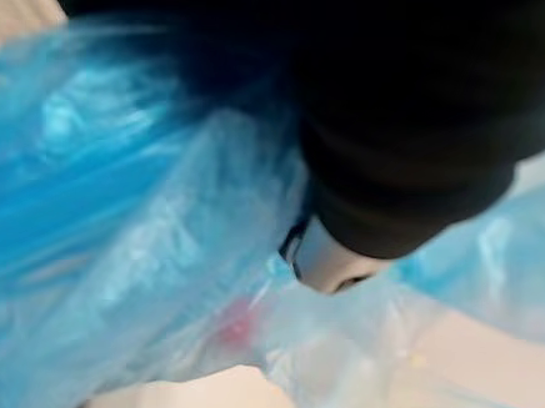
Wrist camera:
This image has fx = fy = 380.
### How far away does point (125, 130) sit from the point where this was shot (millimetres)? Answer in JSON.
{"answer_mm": 80}

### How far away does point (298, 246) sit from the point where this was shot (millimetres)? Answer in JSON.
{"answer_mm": 106}

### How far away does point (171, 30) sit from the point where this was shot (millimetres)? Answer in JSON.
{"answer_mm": 82}

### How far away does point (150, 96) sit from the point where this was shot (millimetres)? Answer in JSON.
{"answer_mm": 81}

